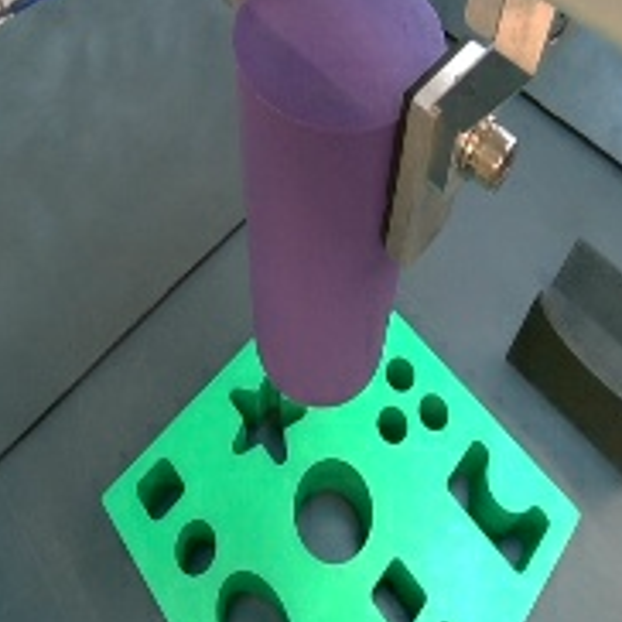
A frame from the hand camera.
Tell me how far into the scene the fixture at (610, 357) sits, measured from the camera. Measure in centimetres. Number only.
46.7

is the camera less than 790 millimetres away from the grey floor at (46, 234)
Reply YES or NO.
YES

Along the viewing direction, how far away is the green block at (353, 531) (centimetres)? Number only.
39.8

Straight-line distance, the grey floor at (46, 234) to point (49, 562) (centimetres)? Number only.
18.4

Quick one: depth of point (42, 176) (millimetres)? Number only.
407

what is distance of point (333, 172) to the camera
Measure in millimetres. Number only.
115

